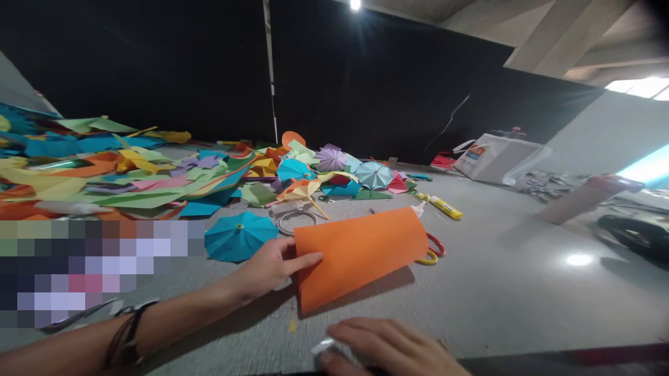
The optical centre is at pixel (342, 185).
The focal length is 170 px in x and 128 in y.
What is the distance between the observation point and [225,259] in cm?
27.8

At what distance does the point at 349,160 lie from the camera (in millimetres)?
691

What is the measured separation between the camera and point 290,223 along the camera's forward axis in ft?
1.242

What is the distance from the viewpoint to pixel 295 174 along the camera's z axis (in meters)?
0.439

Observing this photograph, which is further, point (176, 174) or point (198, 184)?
point (176, 174)

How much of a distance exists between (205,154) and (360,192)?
1.861 ft

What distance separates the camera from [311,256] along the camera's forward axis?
25.5 centimetres

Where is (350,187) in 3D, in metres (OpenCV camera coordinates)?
(0.023, 0.006, 0.507)

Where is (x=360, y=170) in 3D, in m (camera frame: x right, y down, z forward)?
(0.060, -0.072, 0.587)

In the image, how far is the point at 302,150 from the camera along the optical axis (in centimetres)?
58.5

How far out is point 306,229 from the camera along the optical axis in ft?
0.875

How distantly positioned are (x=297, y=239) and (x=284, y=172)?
0.770ft

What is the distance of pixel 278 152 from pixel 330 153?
0.563 feet

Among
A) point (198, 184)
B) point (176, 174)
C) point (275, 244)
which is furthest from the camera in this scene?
point (176, 174)

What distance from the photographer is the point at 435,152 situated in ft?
2.976

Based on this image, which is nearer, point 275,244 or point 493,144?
point 275,244

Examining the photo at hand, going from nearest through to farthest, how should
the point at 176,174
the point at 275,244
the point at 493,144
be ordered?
the point at 275,244 → the point at 176,174 → the point at 493,144

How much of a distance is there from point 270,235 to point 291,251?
0.287 ft

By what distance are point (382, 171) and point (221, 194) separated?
0.473 m

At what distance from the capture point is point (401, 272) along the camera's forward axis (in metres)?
0.306

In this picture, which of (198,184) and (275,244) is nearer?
(275,244)

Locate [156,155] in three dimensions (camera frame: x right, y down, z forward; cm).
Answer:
(-59.9, -13.2, 54.6)

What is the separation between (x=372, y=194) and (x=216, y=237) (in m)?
0.419
